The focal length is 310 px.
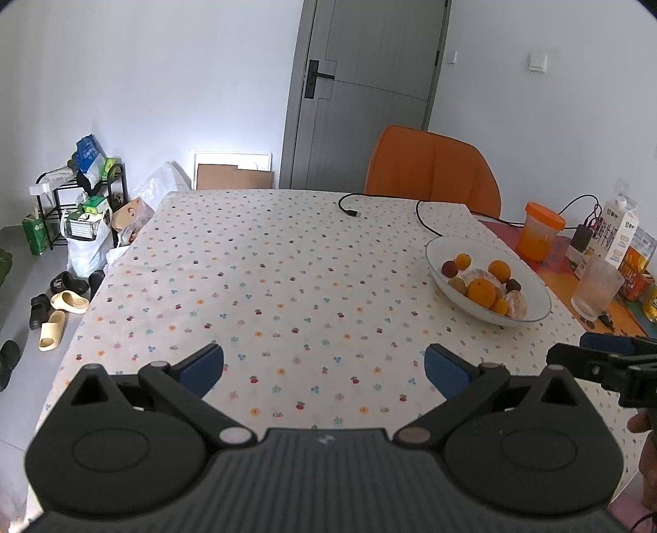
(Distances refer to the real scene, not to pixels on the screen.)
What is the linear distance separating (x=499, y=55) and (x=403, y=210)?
120.2 cm

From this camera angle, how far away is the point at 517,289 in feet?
1.320

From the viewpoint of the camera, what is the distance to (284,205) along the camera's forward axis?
1.854 feet

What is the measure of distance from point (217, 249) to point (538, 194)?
3.879ft

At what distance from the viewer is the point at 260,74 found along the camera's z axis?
142.0cm

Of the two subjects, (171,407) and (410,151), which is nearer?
(171,407)

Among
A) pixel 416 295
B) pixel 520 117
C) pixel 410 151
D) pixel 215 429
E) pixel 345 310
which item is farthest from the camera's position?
pixel 520 117

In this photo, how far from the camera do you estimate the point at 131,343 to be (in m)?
0.250

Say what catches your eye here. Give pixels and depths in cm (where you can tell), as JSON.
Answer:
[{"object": "clear glass", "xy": [596, 287]}, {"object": "black cable", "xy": [351, 212]}, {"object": "orange chair", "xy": [431, 165], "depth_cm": 88.3}, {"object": "bowl", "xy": [533, 316]}]

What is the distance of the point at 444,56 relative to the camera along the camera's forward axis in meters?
1.443

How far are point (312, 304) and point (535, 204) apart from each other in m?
0.571

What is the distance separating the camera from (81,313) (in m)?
1.152

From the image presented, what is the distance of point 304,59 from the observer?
1394mm

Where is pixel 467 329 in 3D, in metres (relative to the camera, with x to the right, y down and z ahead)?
(0.171, 0.068, 0.344)

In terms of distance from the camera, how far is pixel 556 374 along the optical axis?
0.073 m

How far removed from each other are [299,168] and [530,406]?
1.849 m

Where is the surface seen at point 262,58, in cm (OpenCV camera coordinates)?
(-36.1, -120.2, 136.7)

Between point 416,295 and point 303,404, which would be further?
point 416,295
